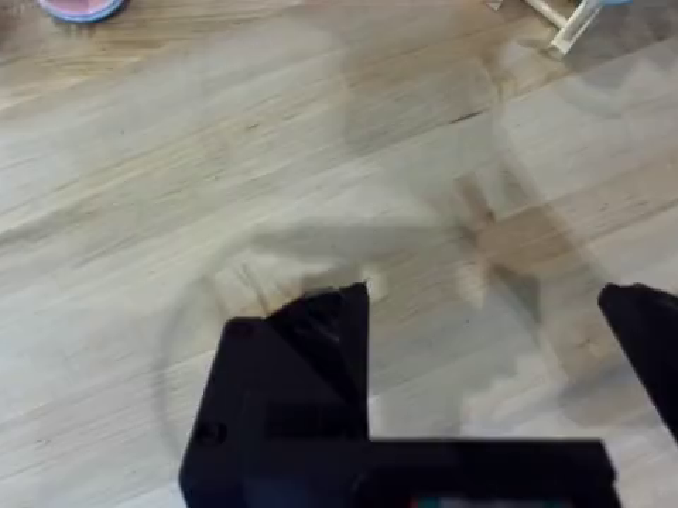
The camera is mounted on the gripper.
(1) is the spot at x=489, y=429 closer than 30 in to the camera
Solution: yes
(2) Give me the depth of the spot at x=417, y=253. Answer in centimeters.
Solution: 41.6
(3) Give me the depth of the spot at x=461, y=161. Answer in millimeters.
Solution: 421
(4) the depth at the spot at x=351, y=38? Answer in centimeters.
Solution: 42.8
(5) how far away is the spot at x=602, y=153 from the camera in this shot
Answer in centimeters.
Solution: 42.2
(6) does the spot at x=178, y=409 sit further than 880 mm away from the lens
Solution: no
